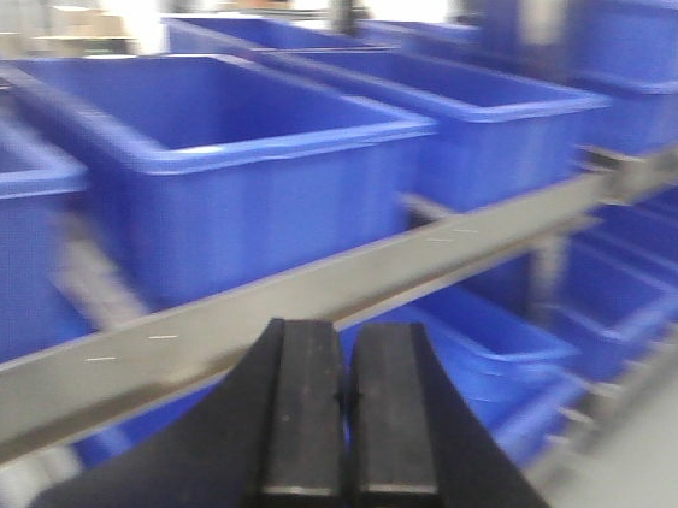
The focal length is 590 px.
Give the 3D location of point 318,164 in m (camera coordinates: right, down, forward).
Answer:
(-0.022, -0.096, 0.626)

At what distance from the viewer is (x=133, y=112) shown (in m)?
0.921

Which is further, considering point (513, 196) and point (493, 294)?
point (493, 294)

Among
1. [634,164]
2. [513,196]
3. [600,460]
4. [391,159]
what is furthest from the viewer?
[600,460]

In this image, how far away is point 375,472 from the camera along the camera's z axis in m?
0.079

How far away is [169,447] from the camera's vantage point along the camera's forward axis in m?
0.078

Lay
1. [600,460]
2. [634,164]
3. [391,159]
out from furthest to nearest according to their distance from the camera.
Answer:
[600,460] → [634,164] → [391,159]

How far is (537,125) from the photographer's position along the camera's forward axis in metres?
0.948

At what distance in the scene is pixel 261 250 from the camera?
2.116 feet

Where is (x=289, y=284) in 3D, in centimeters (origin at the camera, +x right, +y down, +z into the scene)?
(-5.1, 3.1, 60.9)

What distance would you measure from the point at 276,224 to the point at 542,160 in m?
0.569

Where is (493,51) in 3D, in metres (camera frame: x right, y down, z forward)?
(0.362, -0.478, 1.380)

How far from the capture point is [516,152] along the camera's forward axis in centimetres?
94.0

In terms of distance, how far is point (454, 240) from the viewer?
0.812m

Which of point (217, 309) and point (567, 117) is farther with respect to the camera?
point (567, 117)

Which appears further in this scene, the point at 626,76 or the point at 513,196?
the point at 626,76

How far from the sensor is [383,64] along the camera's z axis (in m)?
1.197

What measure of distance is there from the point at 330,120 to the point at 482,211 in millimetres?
261

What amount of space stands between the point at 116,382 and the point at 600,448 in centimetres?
145.5

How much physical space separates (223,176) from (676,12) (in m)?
1.085

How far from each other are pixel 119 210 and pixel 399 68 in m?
0.796

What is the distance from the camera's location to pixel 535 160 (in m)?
0.993

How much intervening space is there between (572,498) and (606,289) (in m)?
0.504
